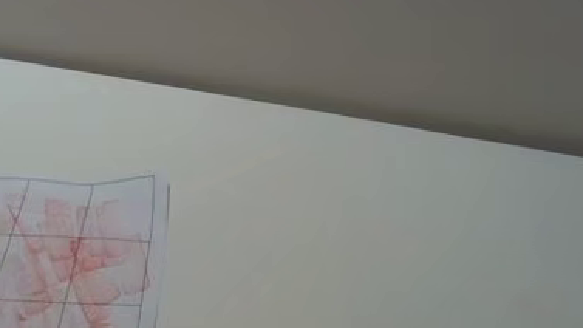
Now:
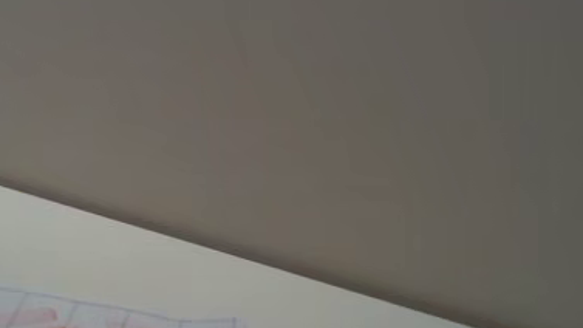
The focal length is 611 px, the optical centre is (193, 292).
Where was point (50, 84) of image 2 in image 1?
out of view
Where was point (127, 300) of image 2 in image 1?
[26, 169]
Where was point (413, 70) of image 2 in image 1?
out of view
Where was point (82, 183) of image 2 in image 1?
out of view
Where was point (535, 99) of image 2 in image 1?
out of view
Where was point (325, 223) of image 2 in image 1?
[249, 49]
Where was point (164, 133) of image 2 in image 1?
out of view
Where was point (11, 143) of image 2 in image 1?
out of view
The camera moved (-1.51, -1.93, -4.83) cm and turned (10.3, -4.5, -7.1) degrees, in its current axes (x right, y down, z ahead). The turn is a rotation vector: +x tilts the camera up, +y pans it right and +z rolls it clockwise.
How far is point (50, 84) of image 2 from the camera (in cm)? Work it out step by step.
In image 1: out of view, so can't triangulate
Depth ~ 40.8 cm
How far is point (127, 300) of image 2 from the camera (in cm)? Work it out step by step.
In image 1: (26, 169)
Lens distortion: small
With the camera's turn undone = (26, 169) rotated by (-10.3, 4.5, 7.1) degrees = (89, 265)
Parallax in x = 89 - 127 = -38 px
Pixels from centre = 89 - 193 = -104 px
Depth = (focal length * move right - pixels from centre * move ahead) / parallax = (611 * (-1.51) - (-104) * (-4.83)) / (-38) = (-922.61 - 502.32) / (-38) = -1424.93 / (-38) = 37.5 cm
